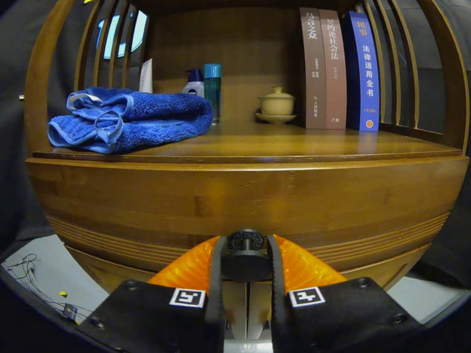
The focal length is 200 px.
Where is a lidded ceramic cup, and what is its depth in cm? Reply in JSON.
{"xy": [276, 104], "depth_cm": 38.3}
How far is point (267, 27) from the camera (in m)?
0.427
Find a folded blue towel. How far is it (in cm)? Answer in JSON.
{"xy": [129, 119], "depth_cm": 17.0}
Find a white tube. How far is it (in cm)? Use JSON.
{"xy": [146, 76], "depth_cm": 37.9}
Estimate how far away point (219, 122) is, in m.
0.445
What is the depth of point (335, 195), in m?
0.151
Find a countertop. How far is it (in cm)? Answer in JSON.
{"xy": [281, 146], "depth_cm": 18.8}
